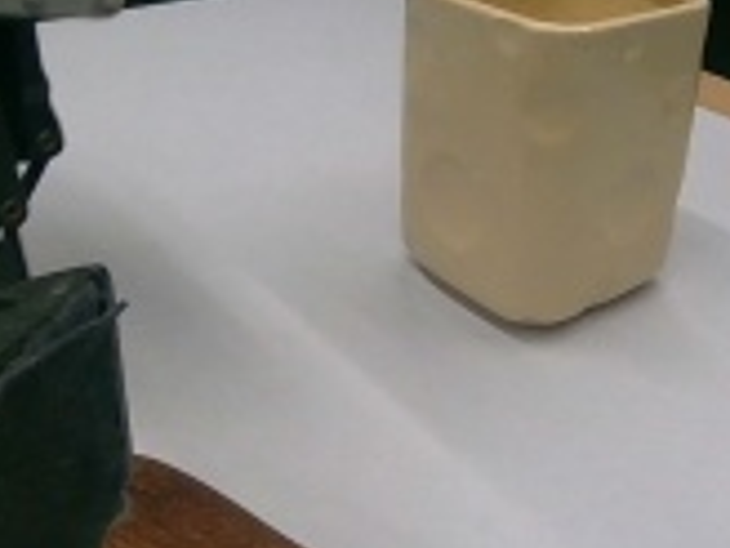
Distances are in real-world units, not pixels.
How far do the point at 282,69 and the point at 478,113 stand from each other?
27.8 cm

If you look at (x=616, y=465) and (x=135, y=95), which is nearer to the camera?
(x=616, y=465)

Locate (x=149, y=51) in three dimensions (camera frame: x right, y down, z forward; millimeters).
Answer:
(-124, -130, 578)

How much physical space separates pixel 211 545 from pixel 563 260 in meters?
0.14

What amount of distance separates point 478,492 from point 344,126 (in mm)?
261

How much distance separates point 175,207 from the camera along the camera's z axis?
41.5cm

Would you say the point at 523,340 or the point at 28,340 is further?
the point at 523,340

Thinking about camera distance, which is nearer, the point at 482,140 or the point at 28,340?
the point at 28,340

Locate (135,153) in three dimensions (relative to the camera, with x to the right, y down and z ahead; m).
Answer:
(-0.104, -0.056, 0.460)

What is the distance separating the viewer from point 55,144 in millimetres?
287

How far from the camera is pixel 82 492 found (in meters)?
0.09

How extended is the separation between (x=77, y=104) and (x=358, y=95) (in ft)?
0.47

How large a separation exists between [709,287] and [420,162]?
0.397ft

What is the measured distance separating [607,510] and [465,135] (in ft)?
0.41

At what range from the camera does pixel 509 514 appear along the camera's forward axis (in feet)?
0.86

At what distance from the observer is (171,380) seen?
316 mm

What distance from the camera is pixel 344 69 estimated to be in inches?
22.03

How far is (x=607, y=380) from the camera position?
310 mm

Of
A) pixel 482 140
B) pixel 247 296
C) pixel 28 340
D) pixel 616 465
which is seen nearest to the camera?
pixel 28 340

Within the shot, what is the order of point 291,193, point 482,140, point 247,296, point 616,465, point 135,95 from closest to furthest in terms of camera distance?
point 616,465 < point 482,140 < point 247,296 < point 291,193 < point 135,95

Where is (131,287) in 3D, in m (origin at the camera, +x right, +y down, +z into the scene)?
(-0.083, 0.004, 0.362)

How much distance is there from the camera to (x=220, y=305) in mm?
352

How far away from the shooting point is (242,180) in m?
0.44
